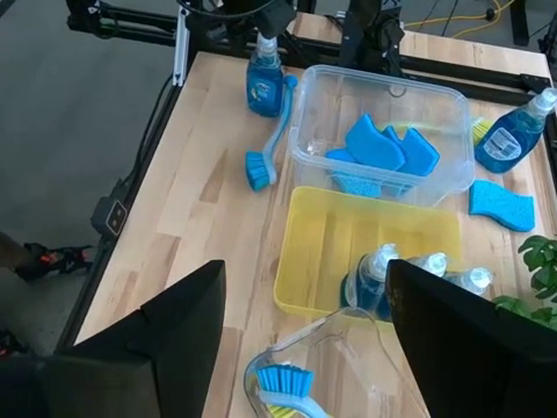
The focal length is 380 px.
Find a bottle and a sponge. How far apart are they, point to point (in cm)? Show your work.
Bottle: pixel (507, 144), depth ≈ 63.3 cm
Sponge: pixel (507, 207), depth ≈ 63.2 cm
Gap across the image ≈ 10.6 cm
Depth gap = 63.3 − 63.2 = 0.1 cm
Total distance = √(gap across the image² + depth gap²) = √(10.6² + 0.1²) = 10.6 cm
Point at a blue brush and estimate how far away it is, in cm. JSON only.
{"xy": [260, 160], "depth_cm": 63.6}
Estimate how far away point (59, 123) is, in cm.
173.3
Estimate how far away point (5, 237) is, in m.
1.187
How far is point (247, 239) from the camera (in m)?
0.597
